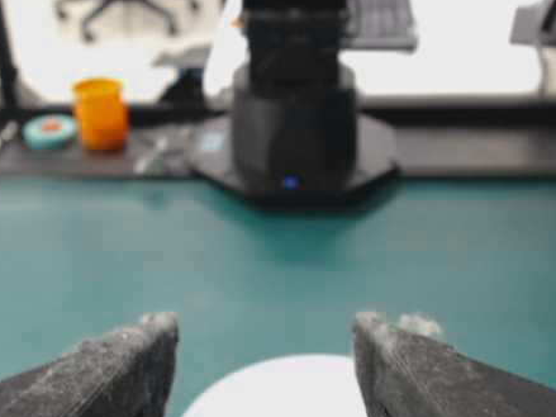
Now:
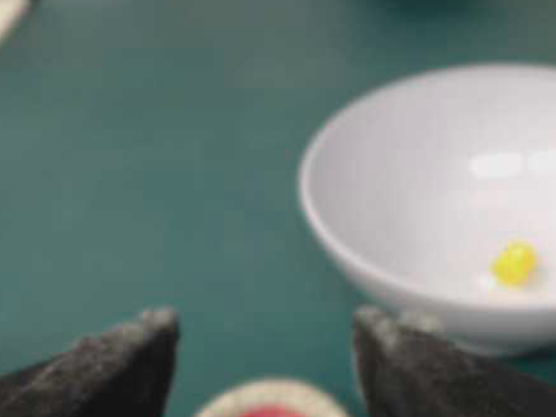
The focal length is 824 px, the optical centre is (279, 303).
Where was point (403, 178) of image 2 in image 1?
out of view
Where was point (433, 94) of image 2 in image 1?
[281, 375]
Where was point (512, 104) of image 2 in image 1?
[340, 386]
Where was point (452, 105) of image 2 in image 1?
[295, 384]
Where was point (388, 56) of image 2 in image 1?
[260, 297]
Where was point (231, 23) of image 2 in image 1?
[131, 248]
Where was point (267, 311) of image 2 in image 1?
out of view
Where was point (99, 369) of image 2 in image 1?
on the gripper
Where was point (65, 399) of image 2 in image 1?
on the gripper
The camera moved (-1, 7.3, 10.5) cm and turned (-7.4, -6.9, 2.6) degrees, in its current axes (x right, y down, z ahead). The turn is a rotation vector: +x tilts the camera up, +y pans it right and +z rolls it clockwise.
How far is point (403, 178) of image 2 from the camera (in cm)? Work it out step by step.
Same point in image 1: out of view, so can't triangulate
Depth by eye ≈ 37.2 cm
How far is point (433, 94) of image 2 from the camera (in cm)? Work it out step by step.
Same point in image 1: (281, 375)
Lens distortion: small
Corrected for the turn = (281, 375) rotated by (7.4, 6.9, -2.6) degrees = (382, 266)
Disparity in y = 266 − 94 = 172 px
Pixels from centre = 266 − 303 = -37 px
Depth = (focal length × move down − pixels from centre × move ahead) ÷ disparity = (824 × 7.3 − (-37) × 10.5) ÷ 172 = (6015.2 − (-388.5)) ÷ 172 = 6403.7 ÷ 172 = 37.2 cm
